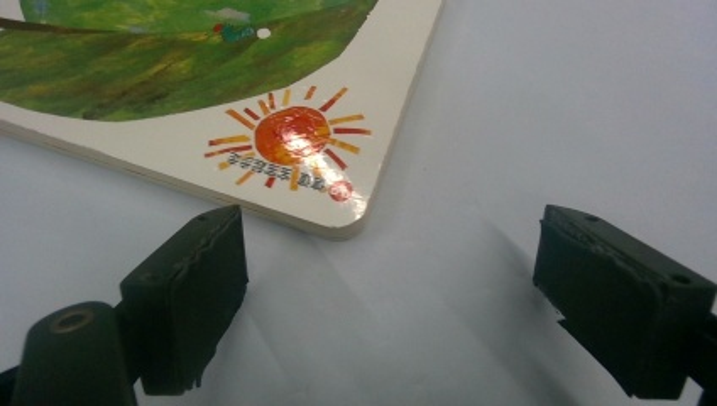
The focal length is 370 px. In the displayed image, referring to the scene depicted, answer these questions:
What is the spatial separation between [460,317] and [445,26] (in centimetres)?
11.6

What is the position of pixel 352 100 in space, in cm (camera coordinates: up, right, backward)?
(3.4, -0.2, -12.3)

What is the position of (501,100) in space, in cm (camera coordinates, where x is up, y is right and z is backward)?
(3.7, 5.2, -13.2)

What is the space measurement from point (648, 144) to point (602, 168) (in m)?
0.020

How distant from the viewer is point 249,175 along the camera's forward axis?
0.363ft

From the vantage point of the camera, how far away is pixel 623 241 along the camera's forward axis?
70mm

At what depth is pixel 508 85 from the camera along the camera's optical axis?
0.444ft

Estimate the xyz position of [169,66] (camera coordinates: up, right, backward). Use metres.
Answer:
(0.050, -0.069, -0.134)

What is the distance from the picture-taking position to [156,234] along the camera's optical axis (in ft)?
0.365

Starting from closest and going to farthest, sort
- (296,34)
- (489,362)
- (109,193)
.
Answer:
(489,362) < (109,193) < (296,34)

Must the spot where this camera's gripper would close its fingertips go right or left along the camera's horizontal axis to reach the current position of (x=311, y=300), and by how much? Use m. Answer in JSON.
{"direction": "left", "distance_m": 0.021}

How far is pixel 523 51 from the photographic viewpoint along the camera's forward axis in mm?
143

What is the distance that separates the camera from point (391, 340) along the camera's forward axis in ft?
0.317

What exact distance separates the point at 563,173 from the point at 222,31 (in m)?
0.134

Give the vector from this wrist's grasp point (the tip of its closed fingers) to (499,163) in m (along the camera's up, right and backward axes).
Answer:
(0.019, 0.038, -0.008)

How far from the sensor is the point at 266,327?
9.8cm

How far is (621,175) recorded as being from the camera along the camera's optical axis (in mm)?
118

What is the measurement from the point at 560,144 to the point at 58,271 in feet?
0.530

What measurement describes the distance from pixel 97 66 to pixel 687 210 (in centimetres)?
20.6

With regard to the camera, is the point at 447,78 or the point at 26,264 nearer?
the point at 26,264

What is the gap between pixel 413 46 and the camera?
13.5 centimetres

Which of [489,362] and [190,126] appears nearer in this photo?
[489,362]

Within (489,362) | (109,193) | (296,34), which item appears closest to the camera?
(489,362)

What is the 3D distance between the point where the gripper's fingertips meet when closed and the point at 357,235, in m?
0.010

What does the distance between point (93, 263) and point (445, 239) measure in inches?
4.09

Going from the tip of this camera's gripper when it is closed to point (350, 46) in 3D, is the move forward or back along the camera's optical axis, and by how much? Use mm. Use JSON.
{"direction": "forward", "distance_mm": 23}

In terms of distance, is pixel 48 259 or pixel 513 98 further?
pixel 513 98
